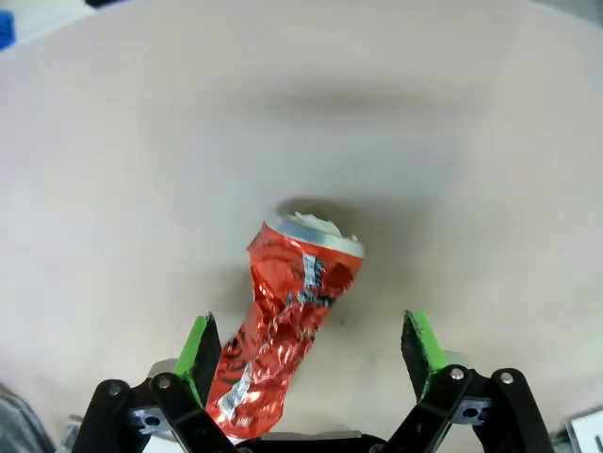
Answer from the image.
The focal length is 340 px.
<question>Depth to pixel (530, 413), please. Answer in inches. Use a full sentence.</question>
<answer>In camera coordinates, pixel (530, 413) has a depth of 2.7 inches.</answer>
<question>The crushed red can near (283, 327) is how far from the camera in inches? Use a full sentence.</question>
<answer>The distance between the lens and the crushed red can near (283, 327) is 6.0 inches.</answer>
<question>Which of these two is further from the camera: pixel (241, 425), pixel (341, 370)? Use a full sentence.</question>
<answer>Of the pair pixel (241, 425) and pixel (341, 370), the one farther out is pixel (341, 370).</answer>
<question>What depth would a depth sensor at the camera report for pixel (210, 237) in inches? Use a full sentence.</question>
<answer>Pixel (210, 237) sits 7.7 inches from the camera.</answer>
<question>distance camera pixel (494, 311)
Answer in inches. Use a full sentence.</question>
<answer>Looking through the camera, pixel (494, 311) is about 7.4 inches away.</answer>
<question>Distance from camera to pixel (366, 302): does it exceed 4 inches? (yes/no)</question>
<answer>Yes.</answer>
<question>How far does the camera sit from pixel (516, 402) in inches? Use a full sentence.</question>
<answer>Pixel (516, 402) sits 2.9 inches from the camera.</answer>
